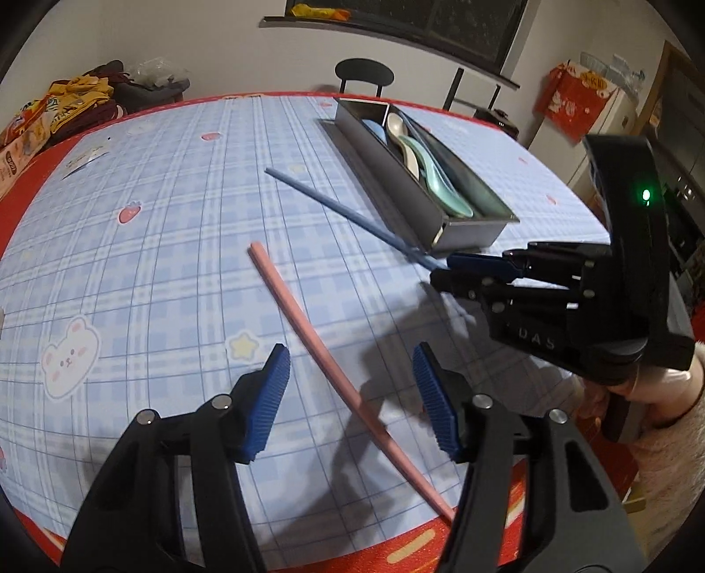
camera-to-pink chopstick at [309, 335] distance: 150mm
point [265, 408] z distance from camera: 77mm
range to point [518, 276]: 158mm
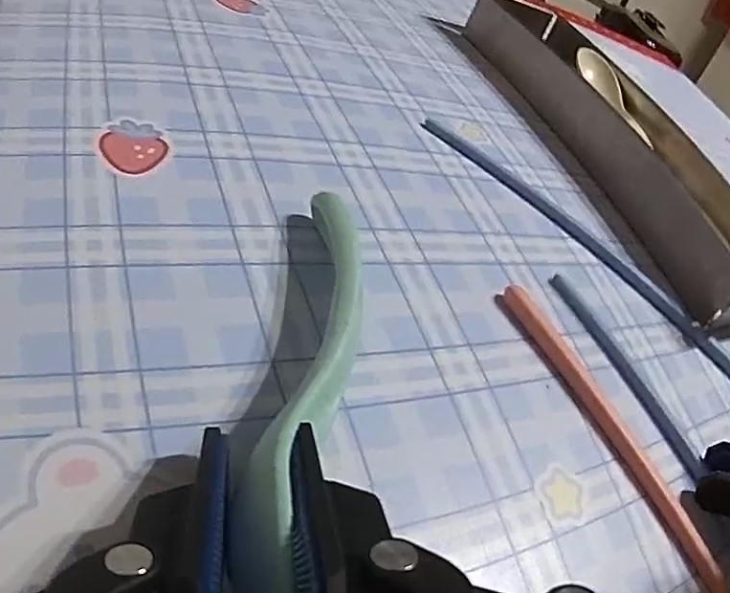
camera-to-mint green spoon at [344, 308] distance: 151mm
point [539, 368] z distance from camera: 195mm
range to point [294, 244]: 186mm
